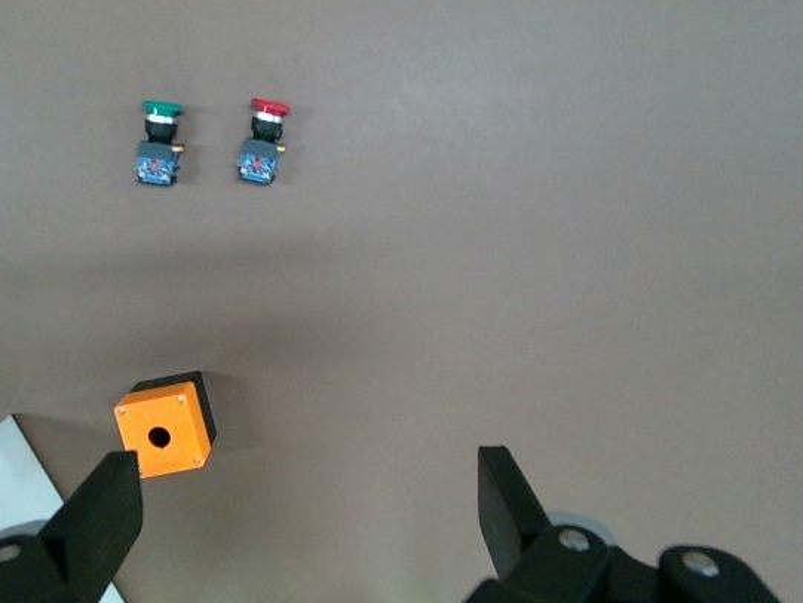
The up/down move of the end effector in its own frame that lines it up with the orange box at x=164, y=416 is 15 cm down.
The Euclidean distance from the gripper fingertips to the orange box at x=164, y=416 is 44 cm.
